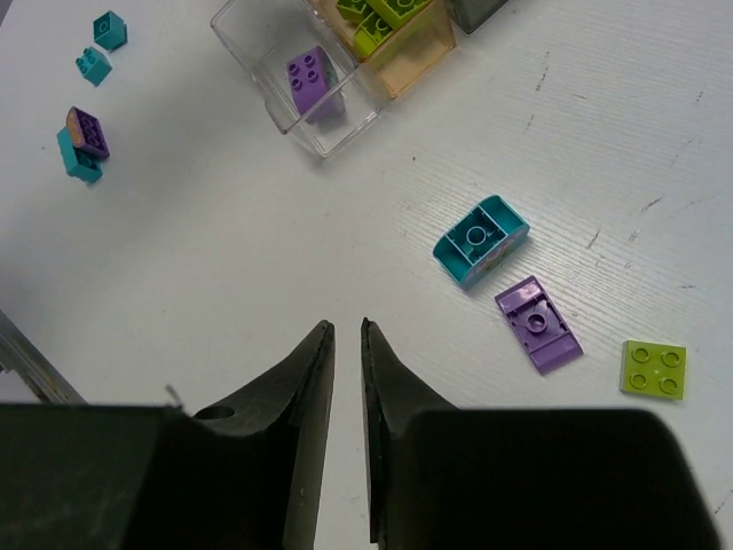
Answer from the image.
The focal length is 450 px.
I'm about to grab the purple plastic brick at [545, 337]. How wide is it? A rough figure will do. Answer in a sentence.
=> The purple plastic brick at [545, 337] is approximately 3 centimetres in width.
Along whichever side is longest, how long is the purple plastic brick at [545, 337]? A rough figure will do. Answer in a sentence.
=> The true length of the purple plastic brick at [545, 337], not its pixel size, is 6 centimetres.
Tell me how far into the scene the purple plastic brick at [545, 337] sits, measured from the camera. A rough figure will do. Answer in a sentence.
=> The purple plastic brick at [545, 337] lies at roughly 30 centimetres from the camera.
